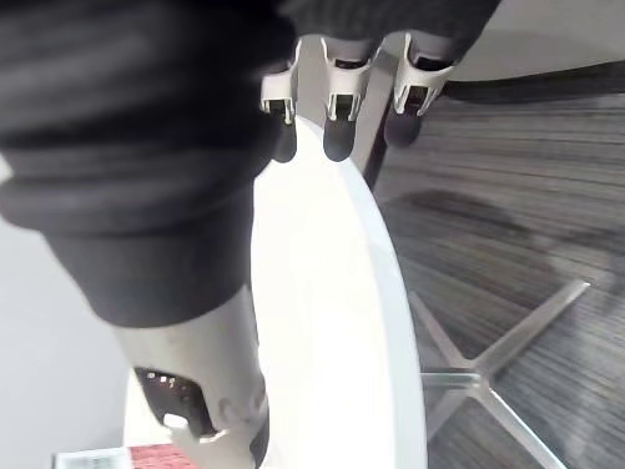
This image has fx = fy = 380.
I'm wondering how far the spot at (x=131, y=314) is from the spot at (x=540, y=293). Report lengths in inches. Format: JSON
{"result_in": 29.0}
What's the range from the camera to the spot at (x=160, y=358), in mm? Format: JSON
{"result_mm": 66}
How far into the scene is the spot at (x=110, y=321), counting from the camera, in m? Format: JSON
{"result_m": 0.064}
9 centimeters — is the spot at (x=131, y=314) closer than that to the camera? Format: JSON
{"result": true}
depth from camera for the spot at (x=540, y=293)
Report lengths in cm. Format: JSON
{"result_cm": 66.5}
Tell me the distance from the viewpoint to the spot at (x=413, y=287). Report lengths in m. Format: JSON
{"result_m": 0.862}
